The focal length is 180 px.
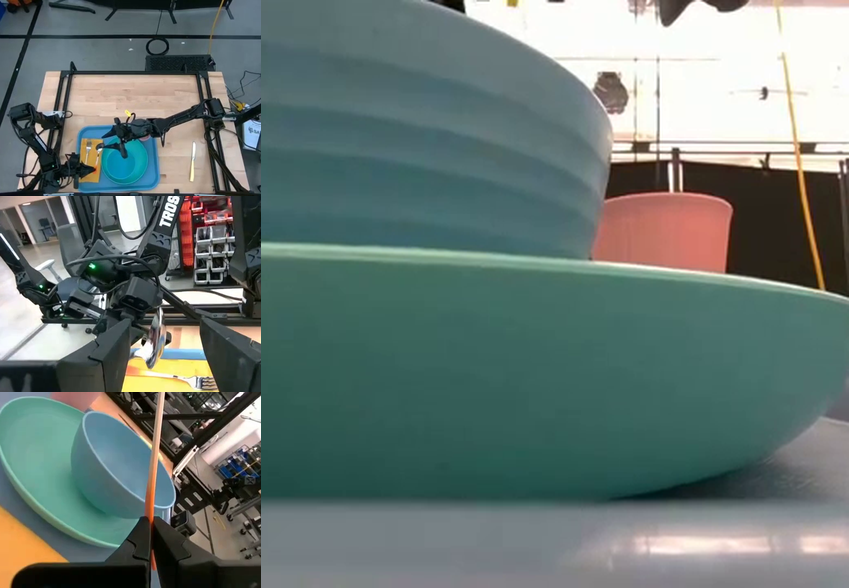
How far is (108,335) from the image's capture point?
8.2 centimetres

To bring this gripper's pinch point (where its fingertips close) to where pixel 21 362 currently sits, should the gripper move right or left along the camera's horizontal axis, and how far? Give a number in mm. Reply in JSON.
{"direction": "left", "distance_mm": 44}

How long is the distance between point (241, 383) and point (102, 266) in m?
0.291

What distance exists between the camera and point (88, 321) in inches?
21.07

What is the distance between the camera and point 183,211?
202.7 cm

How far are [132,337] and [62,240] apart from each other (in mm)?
1986

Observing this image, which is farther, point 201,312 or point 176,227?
point 176,227

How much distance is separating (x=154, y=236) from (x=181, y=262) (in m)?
2.196

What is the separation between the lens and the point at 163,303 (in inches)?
20.63

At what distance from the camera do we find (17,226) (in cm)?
489.9

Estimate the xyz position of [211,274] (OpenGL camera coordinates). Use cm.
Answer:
(93.0, 22.7, -192.8)

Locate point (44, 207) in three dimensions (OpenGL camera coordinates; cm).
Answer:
(-221.3, 226.1, -482.4)

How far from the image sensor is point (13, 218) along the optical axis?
4817 millimetres

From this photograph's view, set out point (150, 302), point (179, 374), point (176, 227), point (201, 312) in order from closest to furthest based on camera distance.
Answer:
point (150, 302), point (179, 374), point (201, 312), point (176, 227)

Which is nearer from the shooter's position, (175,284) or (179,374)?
(179,374)

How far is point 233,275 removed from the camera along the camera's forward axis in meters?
0.367

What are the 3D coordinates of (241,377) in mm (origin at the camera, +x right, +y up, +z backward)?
(42, -32, -62)

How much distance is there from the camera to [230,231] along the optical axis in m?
1.697

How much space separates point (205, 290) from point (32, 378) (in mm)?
584

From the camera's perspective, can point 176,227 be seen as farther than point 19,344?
Yes

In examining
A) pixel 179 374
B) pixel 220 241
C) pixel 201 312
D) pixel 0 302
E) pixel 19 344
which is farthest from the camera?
pixel 0 302

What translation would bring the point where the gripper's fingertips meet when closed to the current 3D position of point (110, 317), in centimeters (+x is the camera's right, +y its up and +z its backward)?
(-5.2, -1.7, -17.2)

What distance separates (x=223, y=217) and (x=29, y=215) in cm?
494.2

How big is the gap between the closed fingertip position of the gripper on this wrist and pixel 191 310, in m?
0.334

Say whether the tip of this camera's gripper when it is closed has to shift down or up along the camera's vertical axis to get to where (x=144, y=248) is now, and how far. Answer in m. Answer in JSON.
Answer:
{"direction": "up", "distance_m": 0.099}

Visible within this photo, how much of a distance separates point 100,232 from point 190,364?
330 mm

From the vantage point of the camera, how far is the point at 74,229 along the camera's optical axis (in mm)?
1991
